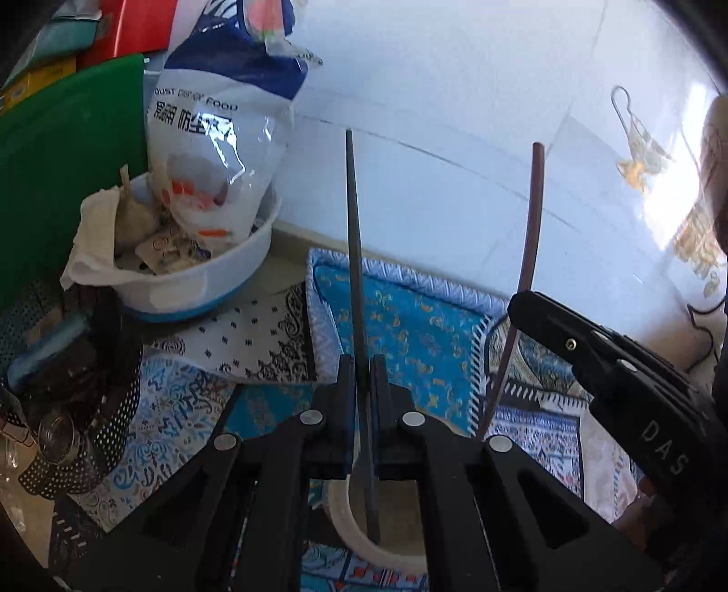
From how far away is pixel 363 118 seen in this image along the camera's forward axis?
0.21 metres

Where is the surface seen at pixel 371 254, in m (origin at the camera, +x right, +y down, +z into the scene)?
(0.008, -0.042, 0.303)

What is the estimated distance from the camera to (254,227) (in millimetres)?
204

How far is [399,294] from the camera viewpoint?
1.018 ft

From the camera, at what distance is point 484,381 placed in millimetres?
275

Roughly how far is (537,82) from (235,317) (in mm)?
335

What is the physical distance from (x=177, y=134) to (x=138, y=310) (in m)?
0.13

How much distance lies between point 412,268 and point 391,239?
41 mm

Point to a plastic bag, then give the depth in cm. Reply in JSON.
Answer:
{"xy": [219, 119], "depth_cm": 13.1}

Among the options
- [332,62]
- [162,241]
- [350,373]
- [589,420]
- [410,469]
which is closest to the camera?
[410,469]

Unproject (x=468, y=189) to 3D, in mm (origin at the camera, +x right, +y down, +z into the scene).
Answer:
(94, -94, 229)

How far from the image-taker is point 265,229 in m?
0.21

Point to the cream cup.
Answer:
(360, 542)

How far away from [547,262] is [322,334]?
0.781 ft

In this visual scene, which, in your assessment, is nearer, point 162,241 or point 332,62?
point 332,62

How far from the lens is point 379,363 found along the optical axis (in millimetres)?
111

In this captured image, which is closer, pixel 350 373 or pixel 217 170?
pixel 350 373

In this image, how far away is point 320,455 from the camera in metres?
0.07

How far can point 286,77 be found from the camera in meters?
0.12

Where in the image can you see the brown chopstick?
(530, 219)

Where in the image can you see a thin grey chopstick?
(354, 237)
